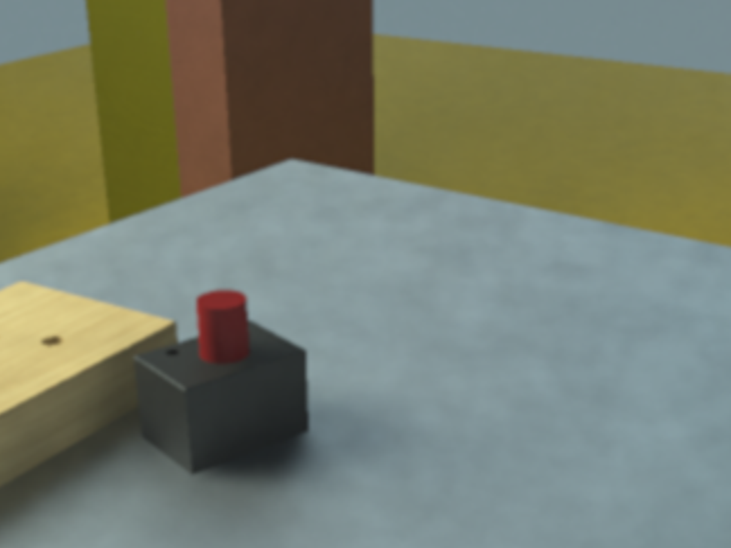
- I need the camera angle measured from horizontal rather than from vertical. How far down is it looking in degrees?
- 21 degrees
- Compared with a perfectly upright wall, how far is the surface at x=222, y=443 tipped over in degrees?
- 0 degrees
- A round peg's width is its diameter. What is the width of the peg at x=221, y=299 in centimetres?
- 2 centimeters
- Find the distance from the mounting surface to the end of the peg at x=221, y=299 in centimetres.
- 3 centimeters
